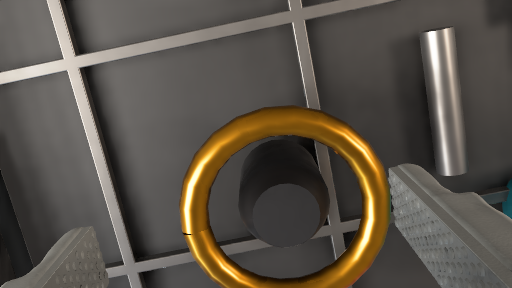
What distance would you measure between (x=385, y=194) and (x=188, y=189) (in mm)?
104

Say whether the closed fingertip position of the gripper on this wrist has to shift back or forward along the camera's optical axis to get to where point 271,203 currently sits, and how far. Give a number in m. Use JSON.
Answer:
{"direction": "forward", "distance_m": 0.074}

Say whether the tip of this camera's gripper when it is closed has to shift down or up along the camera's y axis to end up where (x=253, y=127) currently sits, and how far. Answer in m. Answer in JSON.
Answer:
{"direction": "up", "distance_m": 0.039}

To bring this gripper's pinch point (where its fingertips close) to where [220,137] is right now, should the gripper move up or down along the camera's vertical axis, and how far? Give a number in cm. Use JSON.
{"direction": "up", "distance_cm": 3.4}

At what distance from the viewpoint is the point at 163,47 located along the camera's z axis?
0.30 metres

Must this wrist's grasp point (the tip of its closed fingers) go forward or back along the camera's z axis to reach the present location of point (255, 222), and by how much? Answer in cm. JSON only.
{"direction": "forward", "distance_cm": 7.6}

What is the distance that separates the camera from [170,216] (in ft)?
1.08

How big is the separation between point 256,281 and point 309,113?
0.10 metres

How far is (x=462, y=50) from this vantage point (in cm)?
30.7

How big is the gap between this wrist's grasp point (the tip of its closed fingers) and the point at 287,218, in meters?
0.08

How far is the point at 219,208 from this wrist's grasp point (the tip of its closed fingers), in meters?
0.15

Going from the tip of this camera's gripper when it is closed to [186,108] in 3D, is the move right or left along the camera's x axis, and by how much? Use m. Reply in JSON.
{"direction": "left", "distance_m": 0.041}

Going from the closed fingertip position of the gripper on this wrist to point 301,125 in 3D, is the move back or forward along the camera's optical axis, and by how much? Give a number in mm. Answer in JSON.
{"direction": "forward", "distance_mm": 65}

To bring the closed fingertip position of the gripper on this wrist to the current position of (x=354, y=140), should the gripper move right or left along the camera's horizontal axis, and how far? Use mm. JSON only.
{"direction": "right", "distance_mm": 54}

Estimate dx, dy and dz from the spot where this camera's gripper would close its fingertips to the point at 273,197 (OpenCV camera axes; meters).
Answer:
(0.013, -0.003, 0.073)

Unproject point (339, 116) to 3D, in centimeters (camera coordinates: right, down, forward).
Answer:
(5.4, -1.8, 31.6)

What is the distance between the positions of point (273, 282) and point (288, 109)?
99 mm

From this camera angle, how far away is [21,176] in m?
0.32

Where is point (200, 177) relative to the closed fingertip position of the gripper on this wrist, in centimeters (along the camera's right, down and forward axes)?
(-2.5, -1.3, 7.1)

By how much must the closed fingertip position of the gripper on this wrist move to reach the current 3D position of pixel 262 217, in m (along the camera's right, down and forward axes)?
(0.007, 0.008, 0.076)
